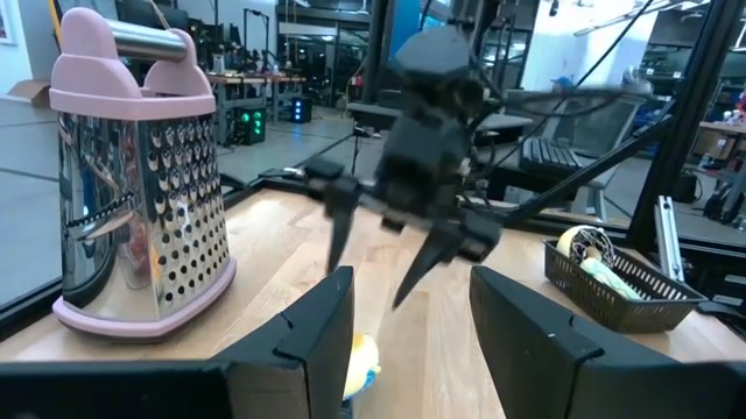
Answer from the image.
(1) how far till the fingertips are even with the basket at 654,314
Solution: 0.257 meters
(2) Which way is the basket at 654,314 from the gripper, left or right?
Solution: Right
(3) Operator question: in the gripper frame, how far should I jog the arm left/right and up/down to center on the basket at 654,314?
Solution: Right 0.299 meters and down 0.193 meters
